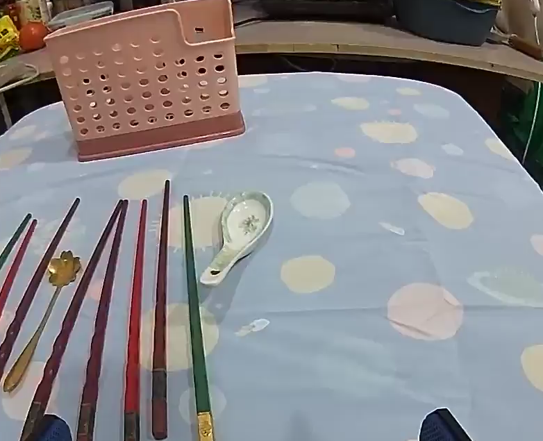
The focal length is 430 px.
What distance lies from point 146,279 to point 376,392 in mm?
167

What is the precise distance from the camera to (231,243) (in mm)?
302

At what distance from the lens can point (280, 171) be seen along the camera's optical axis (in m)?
0.383

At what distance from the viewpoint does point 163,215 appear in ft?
1.112

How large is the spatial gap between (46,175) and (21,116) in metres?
0.487

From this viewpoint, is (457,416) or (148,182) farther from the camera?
(148,182)

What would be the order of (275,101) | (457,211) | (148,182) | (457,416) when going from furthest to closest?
(275,101) → (148,182) → (457,211) → (457,416)

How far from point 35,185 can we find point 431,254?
0.385 metres

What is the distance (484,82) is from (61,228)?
81.4 cm

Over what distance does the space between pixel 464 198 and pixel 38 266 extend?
0.354m

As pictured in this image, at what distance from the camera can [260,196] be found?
1.136ft

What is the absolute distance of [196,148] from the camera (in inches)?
17.17

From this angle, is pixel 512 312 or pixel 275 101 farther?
pixel 275 101

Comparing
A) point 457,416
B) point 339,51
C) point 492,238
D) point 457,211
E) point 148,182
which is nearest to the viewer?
point 457,416

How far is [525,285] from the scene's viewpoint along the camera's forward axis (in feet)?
0.865

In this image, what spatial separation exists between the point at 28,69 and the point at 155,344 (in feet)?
2.322

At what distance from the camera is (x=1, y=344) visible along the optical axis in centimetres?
23.7

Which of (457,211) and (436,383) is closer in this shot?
(436,383)

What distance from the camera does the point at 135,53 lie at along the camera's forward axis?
15.09 inches

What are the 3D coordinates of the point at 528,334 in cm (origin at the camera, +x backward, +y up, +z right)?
(-23.0, -6.4, 16.3)

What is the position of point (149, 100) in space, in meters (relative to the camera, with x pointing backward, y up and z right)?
(-0.414, 0.125, -0.120)

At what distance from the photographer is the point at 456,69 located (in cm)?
75.0

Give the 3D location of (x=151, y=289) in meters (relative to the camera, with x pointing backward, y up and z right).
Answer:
(-0.274, -0.045, -0.079)
